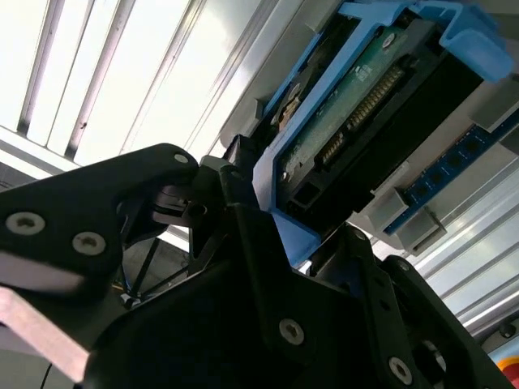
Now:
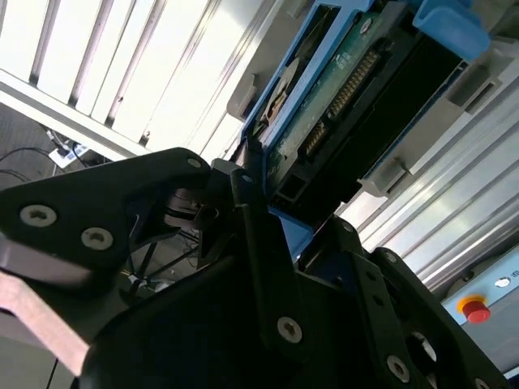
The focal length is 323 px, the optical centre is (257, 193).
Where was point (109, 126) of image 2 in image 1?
[71, 159]
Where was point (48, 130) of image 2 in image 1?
hidden
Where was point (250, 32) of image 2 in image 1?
[247, 39]
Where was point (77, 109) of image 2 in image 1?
[29, 139]
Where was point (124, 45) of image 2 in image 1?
[83, 58]
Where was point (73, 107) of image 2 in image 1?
[24, 136]
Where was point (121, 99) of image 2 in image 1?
[84, 125]
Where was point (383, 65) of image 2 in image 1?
moved
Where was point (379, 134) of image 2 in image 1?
moved
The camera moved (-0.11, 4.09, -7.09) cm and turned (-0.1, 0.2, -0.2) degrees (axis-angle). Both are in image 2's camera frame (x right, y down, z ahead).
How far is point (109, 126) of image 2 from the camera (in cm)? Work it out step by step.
Match in image 1: (71, 159)
Lens distortion: small
Without the rotation = (71, 159) rotated by (0.1, -0.2, 0.2) degrees = (70, 158)
Parallax in x = 70 − 109 = -39 px
Pixels from centre = 70 − 257 = -187 px
Depth = (focal length × move right − pixels from centre × move ahead) ÷ parallax = (323 × (-0.11) − (-187) × (-7.09)) ÷ (-39) = (-35.53 − 1325.83) ÷ (-39) = -1361.36 ÷ (-39) = 34.9 cm
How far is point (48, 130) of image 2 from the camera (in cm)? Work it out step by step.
Match in image 1: hidden, so can't triangulate
Depth ≈ 124.2 cm
